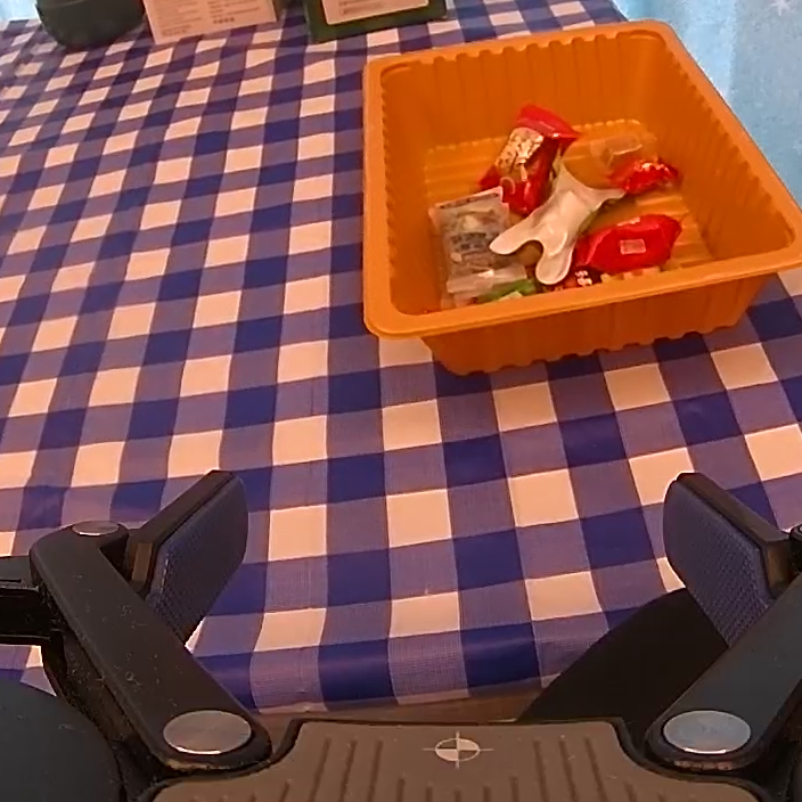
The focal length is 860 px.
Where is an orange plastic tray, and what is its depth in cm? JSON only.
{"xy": [435, 108], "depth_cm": 58.0}
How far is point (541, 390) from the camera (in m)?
0.419
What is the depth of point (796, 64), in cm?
102.6
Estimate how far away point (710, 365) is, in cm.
41.6
